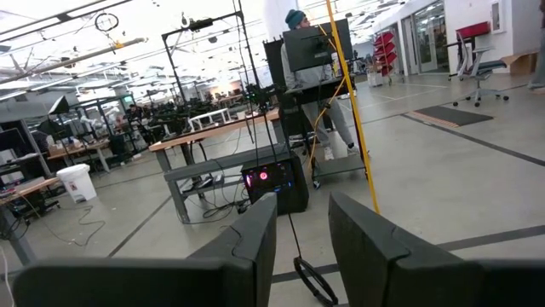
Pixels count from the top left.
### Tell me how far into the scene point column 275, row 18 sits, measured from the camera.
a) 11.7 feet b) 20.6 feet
a

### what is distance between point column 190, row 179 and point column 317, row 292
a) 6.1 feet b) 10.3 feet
a

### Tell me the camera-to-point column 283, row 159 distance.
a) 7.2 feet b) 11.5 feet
a

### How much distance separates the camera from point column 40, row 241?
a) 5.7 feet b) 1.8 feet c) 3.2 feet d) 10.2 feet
d

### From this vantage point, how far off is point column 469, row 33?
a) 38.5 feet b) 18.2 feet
b

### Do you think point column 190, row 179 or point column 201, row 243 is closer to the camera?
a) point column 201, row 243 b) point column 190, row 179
a

